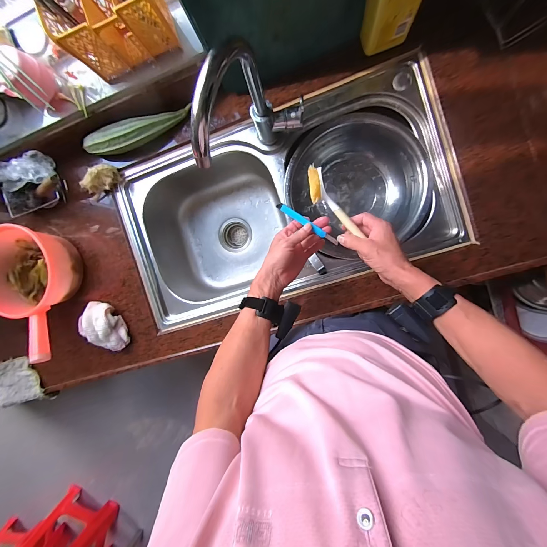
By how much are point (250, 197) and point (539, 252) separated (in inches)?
27.65

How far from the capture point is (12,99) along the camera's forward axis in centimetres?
55.7

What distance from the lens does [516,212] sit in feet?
1.693

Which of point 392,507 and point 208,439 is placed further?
point 208,439

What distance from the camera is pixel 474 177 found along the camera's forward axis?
1.703 ft

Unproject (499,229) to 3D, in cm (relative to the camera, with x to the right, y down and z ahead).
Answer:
(46.6, -9.0, 52.6)

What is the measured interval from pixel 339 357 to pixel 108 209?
2.274 feet

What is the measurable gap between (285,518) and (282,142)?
64.3 centimetres

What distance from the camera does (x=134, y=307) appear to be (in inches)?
26.32

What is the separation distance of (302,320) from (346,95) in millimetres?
514

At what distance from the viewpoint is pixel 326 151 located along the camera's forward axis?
0.630 meters

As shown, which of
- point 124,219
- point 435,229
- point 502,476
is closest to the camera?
point 502,476

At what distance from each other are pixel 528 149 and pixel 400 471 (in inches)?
25.32

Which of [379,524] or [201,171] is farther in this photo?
[201,171]

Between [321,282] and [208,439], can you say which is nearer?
[208,439]

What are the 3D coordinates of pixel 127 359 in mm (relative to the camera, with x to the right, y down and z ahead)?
(-400, 234, 697)

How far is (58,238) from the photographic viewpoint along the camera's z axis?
2.086ft

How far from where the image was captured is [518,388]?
30.8 cm

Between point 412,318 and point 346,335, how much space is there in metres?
0.105

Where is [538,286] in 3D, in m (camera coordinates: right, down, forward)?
(0.708, 0.033, 0.681)

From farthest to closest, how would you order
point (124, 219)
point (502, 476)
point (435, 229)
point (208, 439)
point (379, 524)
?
point (124, 219) → point (435, 229) → point (208, 439) → point (502, 476) → point (379, 524)

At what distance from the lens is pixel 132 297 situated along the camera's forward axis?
2.189 ft

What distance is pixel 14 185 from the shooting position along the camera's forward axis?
0.636m
